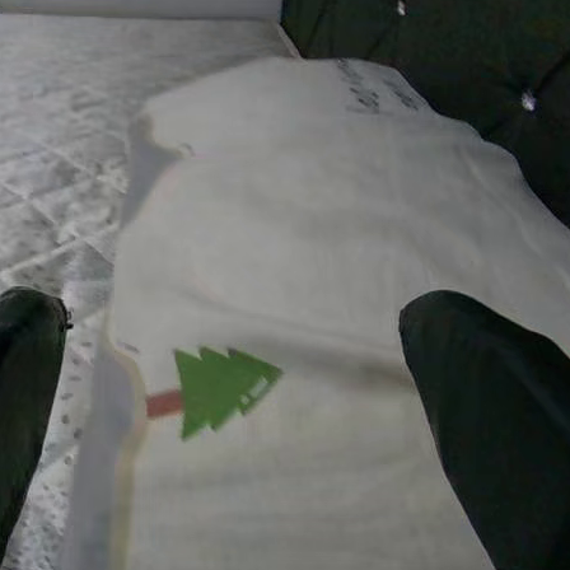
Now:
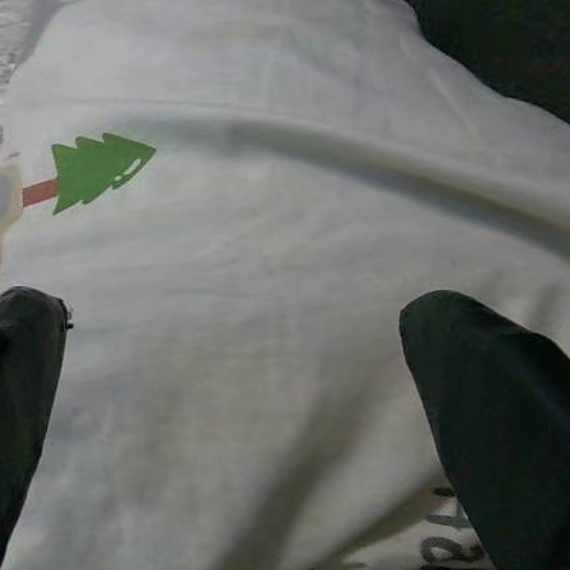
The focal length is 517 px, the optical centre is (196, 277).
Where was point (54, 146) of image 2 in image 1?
[176, 353]
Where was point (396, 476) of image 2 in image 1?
out of view
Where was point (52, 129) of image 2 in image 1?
[174, 329]
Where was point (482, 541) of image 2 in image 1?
on the gripper
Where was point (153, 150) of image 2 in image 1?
[279, 372]
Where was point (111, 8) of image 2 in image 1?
[217, 176]
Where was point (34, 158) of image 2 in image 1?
[156, 360]
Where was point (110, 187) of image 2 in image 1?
[238, 411]
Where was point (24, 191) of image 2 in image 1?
[148, 399]
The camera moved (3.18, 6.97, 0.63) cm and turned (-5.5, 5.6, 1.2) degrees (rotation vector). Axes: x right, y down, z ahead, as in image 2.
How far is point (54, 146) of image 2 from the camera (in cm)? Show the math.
Same point in image 1: (176, 353)
Lens distortion: small
Corrected for the turn = (176, 353) rotated by (5.5, -5.6, -1.2) degrees = (127, 304)
Disparity in y = 304 − 146 = 158 px
Pixels from centre = 304 − 277 = 27 px
Depth = (focal length × move down − pixels from centre × move ahead) / disparity = (517 × 6.97 − 27 × 0.63) / 158 = (3603.49 − 17.01) / 158 = 3586.48 / 158 = 22.7 cm
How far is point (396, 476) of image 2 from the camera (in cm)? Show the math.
Same point in image 1: out of view, so can't triangulate
Depth ≈ 17.9 cm
